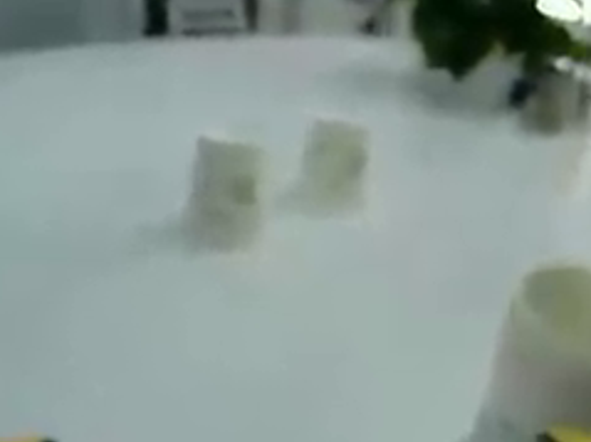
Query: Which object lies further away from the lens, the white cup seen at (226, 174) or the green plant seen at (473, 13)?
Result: the green plant
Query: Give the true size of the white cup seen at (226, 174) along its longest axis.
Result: approximately 85 millimeters
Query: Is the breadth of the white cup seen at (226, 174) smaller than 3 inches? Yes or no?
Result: yes
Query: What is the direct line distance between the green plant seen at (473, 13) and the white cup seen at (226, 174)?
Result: approximately 615 millimeters
